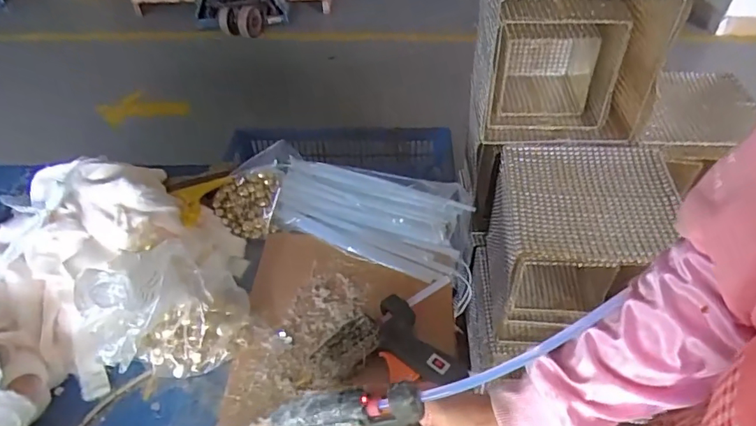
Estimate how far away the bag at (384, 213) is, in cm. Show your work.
Edges: (280, 186), (462, 254)
Real size: about 32.8 cm
Size in pixels = sqrt((462 - 280)^2 + (254 - 186)^2) = 194 px
Focal length: about 500 px
Depth = focal length * real size / size in pixels = 500 * 32.8 / 194 = 84.5 cm
